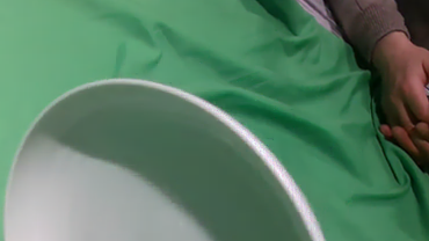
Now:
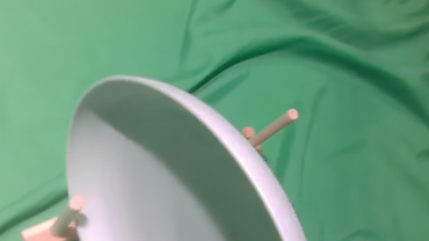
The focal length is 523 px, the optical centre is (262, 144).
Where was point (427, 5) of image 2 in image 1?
[335, 64]
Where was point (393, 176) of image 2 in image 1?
[328, 222]
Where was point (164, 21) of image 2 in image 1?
[89, 80]
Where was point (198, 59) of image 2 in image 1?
hidden
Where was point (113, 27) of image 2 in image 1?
[35, 86]
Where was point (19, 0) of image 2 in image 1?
out of view
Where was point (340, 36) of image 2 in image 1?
[263, 92]
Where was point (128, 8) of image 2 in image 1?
[50, 68]
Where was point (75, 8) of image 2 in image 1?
out of view
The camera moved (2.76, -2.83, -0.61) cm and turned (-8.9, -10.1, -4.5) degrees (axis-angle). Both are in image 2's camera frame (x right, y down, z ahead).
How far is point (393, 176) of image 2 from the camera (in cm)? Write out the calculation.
Same point in image 1: (328, 222)
Lens distortion: small
Without the rotation = (328, 222) rotated by (8.9, 10.1, 4.5) degrees = (420, 150)
Shift in x = 420 - 393 = 27 px
Pixels from centre = 420 - 262 = 158 px
Depth = (focal length × move right - pixels from centre × move ahead) / shift = (523 × 2.76 - 158 × (-0.61)) / 27 = (1443.48 - (-96.38)) / 27 = 1539.86 / 27 = 57.0 cm
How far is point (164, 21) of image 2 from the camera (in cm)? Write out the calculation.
Same point in image 1: (89, 80)
Lens distortion: small
Without the rotation = (89, 80) rotated by (8.9, 10.1, 4.5) degrees = (191, -10)
Shift in y = -10 - 21 = -31 px
Pixels from centre = -10 - 144 = -154 px
Depth = (focal length × move down - pixels from centre × move ahead) / shift = (523 × (-2.83) - (-154) × (-0.61)) / (-31) = (-1480.09 - 93.94) / (-31) = -1574.03 / (-31) = 50.8 cm
